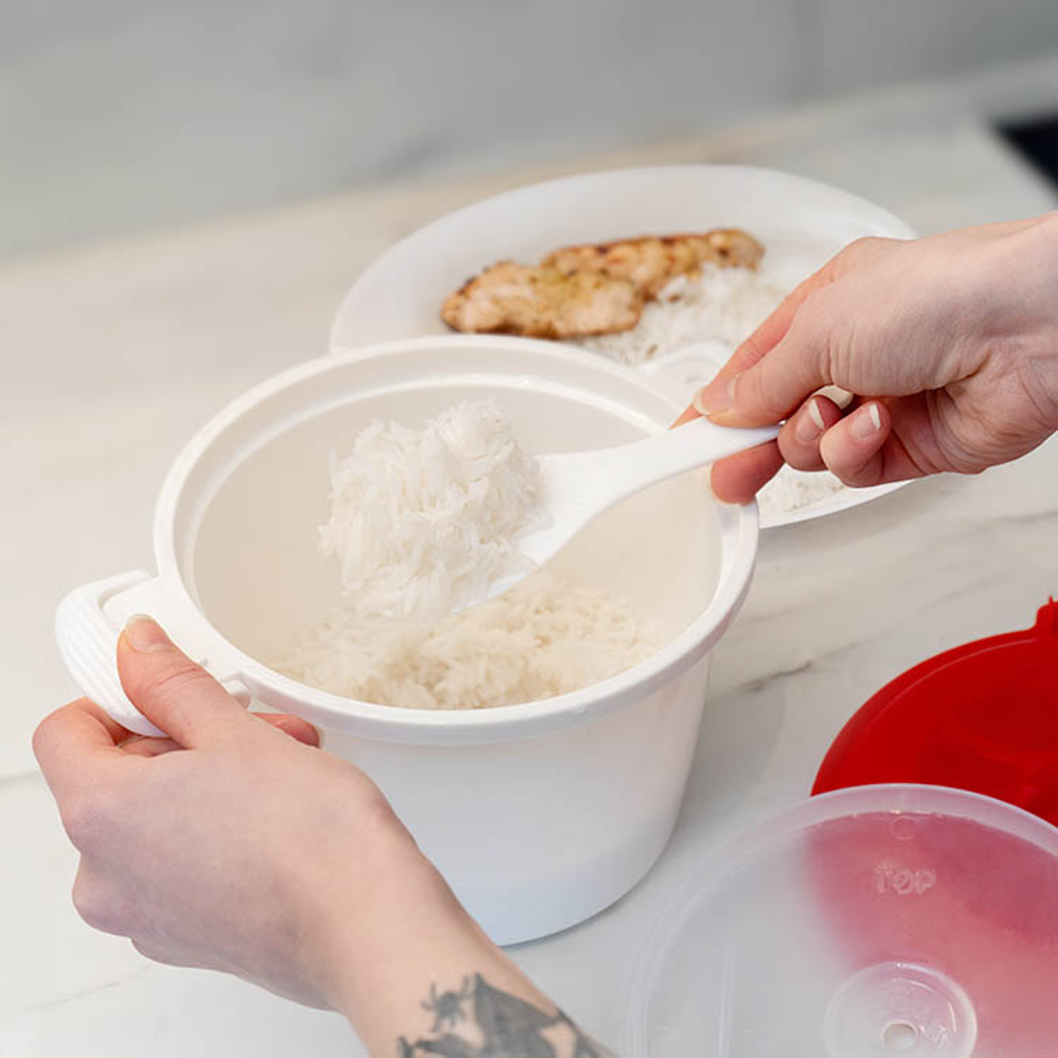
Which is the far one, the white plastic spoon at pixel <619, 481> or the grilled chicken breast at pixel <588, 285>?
The grilled chicken breast

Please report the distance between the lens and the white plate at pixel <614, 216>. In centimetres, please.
Roughly 93.6 centimetres

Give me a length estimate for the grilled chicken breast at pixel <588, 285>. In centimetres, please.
Roughly 14.2 centimetres

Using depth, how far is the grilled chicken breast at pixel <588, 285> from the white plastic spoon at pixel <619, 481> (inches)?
Roughly 8.8 inches

